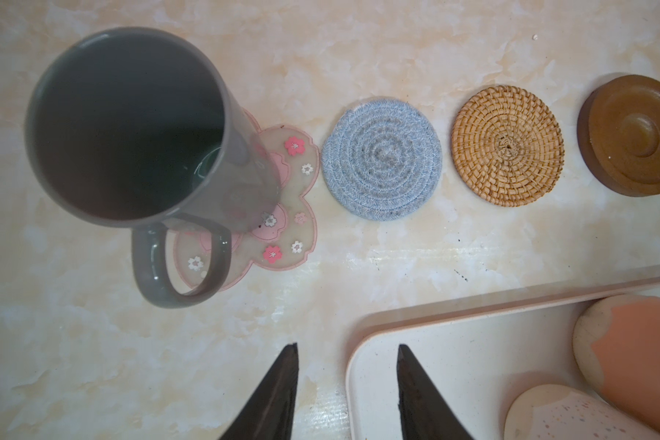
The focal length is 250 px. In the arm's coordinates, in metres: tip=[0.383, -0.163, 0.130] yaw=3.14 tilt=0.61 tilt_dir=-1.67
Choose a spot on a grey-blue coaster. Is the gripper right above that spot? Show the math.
Grey-blue coaster: at (382, 154)
Where the gripper would land: (338, 298)
Gap right in the picture ~ 0.039 m
Gap up in the picture ~ 0.117 m
Picture right, in the arm's axes = (cos(yaw), sin(yaw)) = (cos(3.14), sin(3.14)) = (-1.000, 0.002)
Picture up, in the arm's axes = (-sin(yaw), cos(yaw)) = (-0.002, -1.000)
Move = gap right * picture right + gap up * picture up = 0.039 * (-1.000, 0.002) + 0.117 * (-0.002, -1.000) = (-0.039, -0.117) m
New position = tip + move = (0.383, -0.163) + (-0.039, -0.117) = (0.344, -0.280) m
Length of the move = sqrt((-0.039)**2 + (-0.117)**2) = 0.123 m
Lined up (within 0.02 m)? 0.123 >= 0.02, so no
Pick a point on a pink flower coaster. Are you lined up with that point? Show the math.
Pink flower coaster: at (277, 246)
Where the gripper would land: (338, 298)
Gap right in the picture ~ -0.053 m
Gap up in the picture ~ 0.041 m
Picture right, in the arm's axes = (cos(yaw), sin(yaw)) = (cos(3.14), sin(3.14)) = (-1.000, 0.002)
Picture up, in the arm's axes = (-sin(yaw), cos(yaw)) = (-0.002, -1.000)
Move = gap right * picture right + gap up * picture up = -0.053 * (-1.000, 0.002) + 0.041 * (-0.002, -1.000) = (0.053, -0.041) m
New position = tip + move = (0.383, -0.163) + (0.053, -0.041) = (0.436, -0.204) m
Length of the move = sqrt(0.053**2 + (-0.041)**2) = 0.067 m
Lined up (within 0.02 m)? 0.067 >= 0.02, so no
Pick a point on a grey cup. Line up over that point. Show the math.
Grey cup: at (147, 153)
Where the gripper would land: (338, 298)
Gap right in the picture ~ -0.123 m
Gap up in the picture ~ 0.095 m
Picture right, in the arm's axes = (cos(yaw), sin(yaw)) = (cos(3.14), sin(3.14)) = (-1.000, 0.002)
Picture up, in the arm's axes = (-sin(yaw), cos(yaw)) = (-0.002, -1.000)
Move = gap right * picture right + gap up * picture up = -0.123 * (-1.000, 0.002) + 0.095 * (-0.002, -1.000) = (0.123, -0.095) m
New position = tip + move = (0.383, -0.163) + (0.123, -0.095) = (0.506, -0.258) m
Length of the move = sqrt(0.123**2 + (-0.095)**2) = 0.155 m
Lined up to begin with (within 0.02 m)? 0.155 >= 0.02, so no
